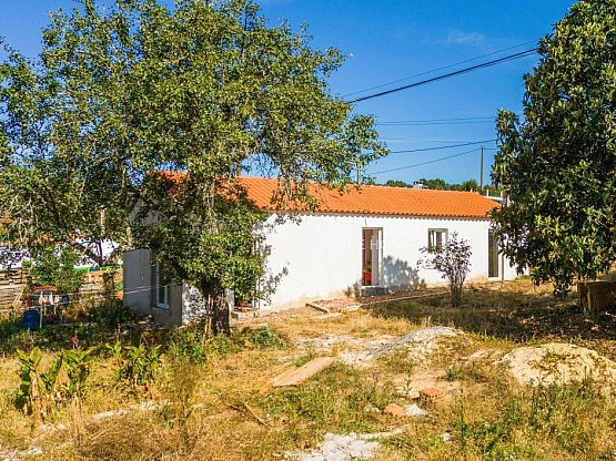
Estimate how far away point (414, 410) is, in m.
7.047
